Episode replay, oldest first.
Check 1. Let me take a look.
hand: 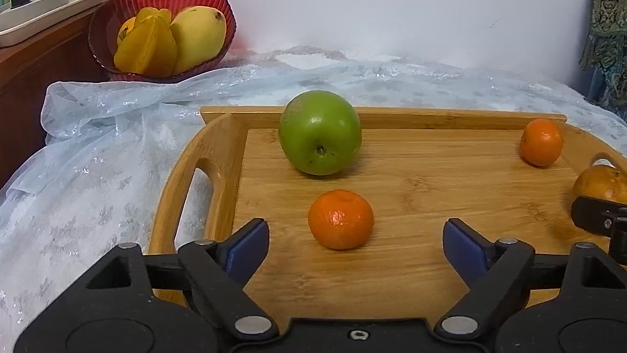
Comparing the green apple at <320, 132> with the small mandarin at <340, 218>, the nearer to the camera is the small mandarin.
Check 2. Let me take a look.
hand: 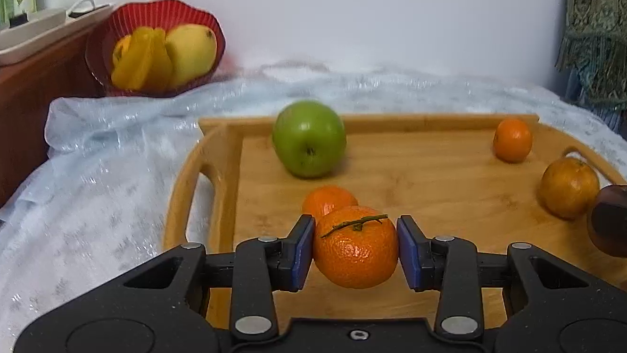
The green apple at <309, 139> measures 0.057 m across.
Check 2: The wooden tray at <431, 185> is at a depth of 0.286 m.
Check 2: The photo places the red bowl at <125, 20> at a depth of 0.449 m.
